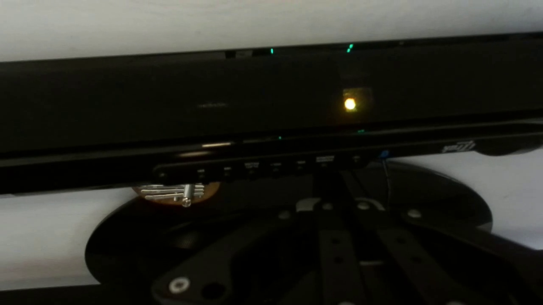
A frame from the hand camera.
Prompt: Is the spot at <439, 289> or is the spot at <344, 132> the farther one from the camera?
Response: The spot at <344, 132>

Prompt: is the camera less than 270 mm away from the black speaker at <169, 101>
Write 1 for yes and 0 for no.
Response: 1

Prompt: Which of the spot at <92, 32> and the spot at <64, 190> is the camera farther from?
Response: The spot at <92, 32>

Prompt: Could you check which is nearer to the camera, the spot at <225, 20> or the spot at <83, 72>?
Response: The spot at <83, 72>

